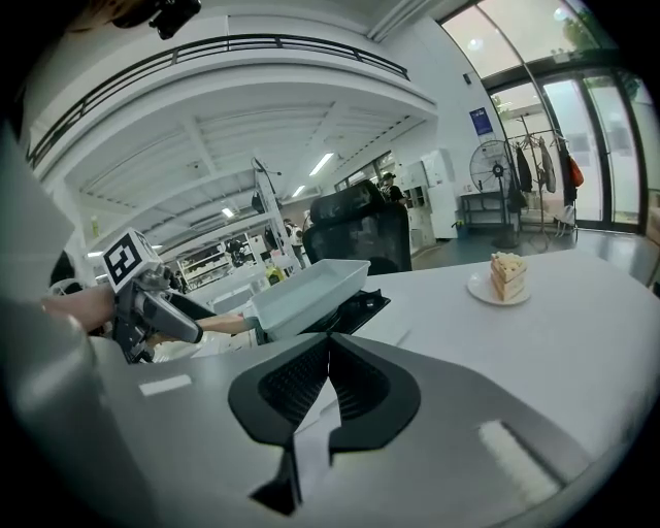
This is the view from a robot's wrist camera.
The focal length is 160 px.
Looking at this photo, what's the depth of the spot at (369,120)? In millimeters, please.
approx. 2427 millimeters
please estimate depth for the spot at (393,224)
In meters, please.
approx. 0.653 meters
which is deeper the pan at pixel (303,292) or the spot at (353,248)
the spot at (353,248)
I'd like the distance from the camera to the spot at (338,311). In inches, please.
approx. 10.0 inches
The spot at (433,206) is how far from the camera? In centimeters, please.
approx. 267.9 centimeters
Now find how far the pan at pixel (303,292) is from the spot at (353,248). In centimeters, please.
approx. 44.8 centimeters
